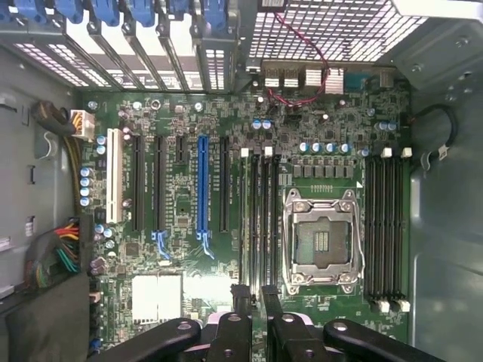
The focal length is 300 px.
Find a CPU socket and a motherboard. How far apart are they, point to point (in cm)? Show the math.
CPU socket: at (322, 254), depth ≈ 29.1 cm
Motherboard: at (212, 192), depth ≈ 28.8 cm
Gap in the image plane ≈ 12.4 cm
Depth gap = 29.1 − 28.8 = 0.3 cm
Distance = √(gap in the image plane² + depth gap²) = √(12.4² + 0.3²) = 12.4 cm
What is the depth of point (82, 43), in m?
0.19
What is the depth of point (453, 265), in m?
0.25
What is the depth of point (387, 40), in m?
0.22
